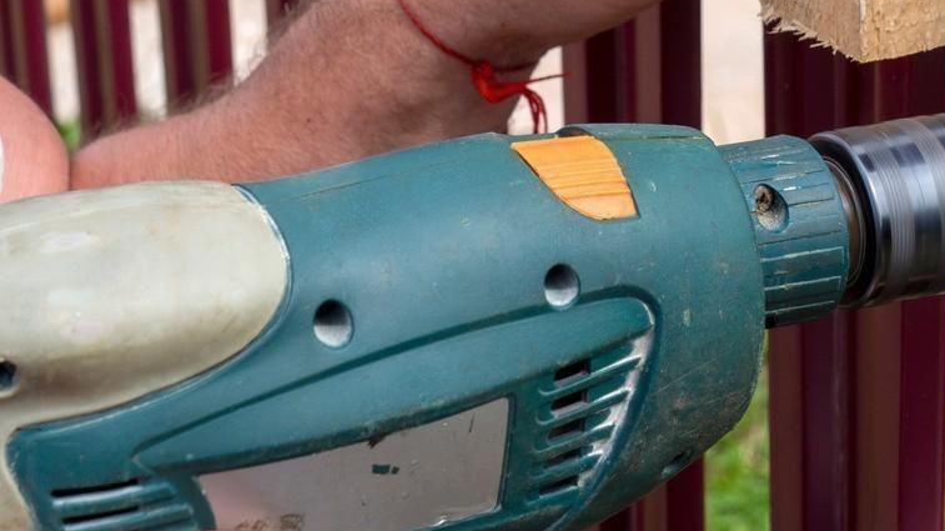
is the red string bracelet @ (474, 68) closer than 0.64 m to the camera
no
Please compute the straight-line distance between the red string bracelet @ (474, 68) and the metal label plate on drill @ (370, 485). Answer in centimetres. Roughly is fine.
around 29 cm
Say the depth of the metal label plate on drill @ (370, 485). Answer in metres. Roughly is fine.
around 0.69 m
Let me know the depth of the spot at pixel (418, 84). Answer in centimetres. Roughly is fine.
around 98 cm
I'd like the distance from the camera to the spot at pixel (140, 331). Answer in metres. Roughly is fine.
around 0.66 m
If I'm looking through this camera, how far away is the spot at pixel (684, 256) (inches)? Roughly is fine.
around 27 in
